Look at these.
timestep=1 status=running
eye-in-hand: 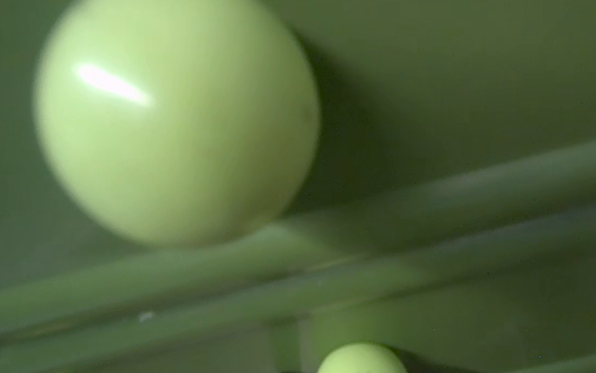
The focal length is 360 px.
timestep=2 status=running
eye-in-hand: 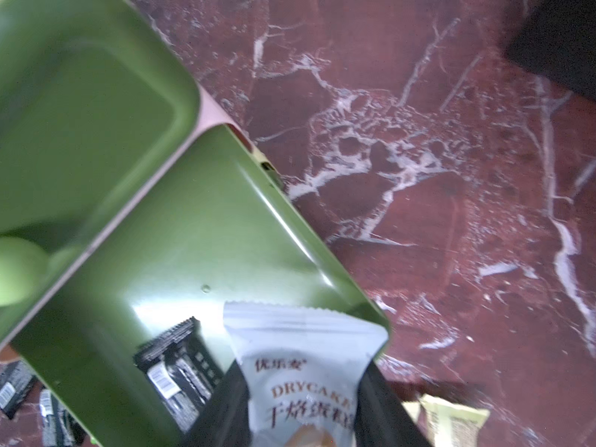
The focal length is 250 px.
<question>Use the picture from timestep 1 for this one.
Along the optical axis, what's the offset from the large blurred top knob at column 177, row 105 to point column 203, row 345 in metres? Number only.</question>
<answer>0.048</answer>
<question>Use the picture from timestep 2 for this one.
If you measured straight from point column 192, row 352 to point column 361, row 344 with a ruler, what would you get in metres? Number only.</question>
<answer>0.166</answer>
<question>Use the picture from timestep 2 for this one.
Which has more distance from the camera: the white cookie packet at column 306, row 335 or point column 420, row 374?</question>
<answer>point column 420, row 374</answer>
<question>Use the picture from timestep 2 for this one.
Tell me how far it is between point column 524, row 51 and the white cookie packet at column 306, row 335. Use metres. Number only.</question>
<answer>0.317</answer>
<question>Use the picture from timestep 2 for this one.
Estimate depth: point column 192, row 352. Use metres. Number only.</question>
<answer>0.201</answer>
